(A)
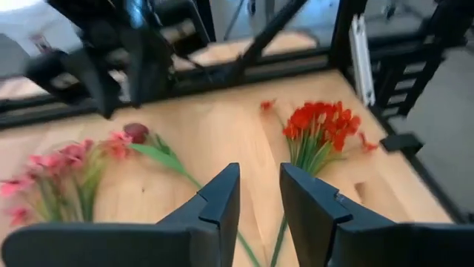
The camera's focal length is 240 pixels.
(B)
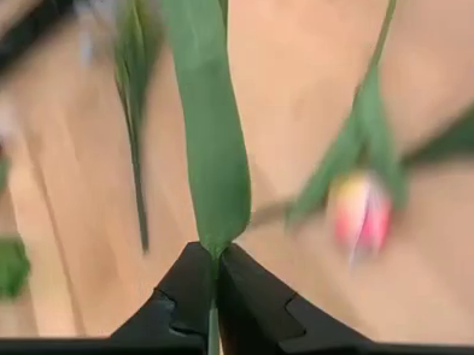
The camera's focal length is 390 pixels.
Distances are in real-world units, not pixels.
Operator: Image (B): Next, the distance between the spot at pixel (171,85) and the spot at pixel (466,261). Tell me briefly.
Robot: Best guess: 26.7 cm.
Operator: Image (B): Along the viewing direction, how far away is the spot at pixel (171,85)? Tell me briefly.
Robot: The depth is 36.4 cm.
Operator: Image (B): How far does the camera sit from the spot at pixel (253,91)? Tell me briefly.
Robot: Somewhere near 32.6 cm.
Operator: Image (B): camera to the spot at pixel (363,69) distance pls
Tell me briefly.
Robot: It's 29.8 cm away.
